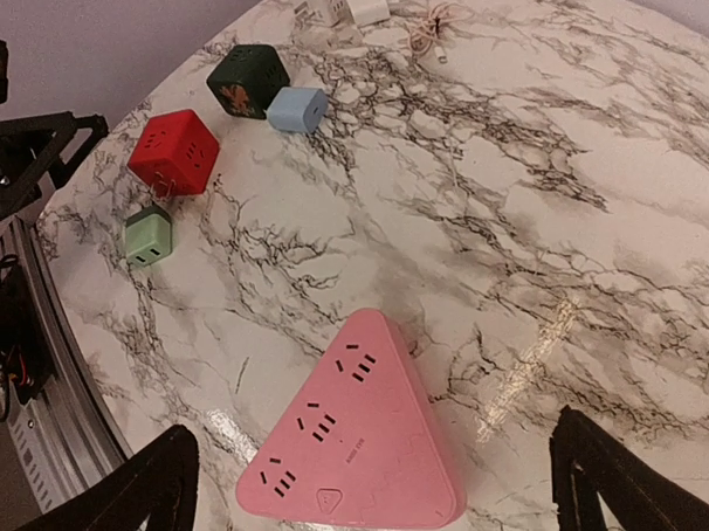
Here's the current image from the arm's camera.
- Sharing only one half of the picture, right or left, which half would mostly leave out the red plug?
= right
- To move the red plug toward the frame edge it is already nearest, should the wrist yaw left or right?
= right
- Passing an item from the spot of the short white two-socket strip at (x=367, y=7) to the spot of the dark green socket cube at (x=250, y=75), which image direction does it move: right or left?
= left
- Would pulling the short white two-socket strip at (x=367, y=7) toward the dark green socket cube at (x=250, y=75) mean dragging it to the right in the image?
= no
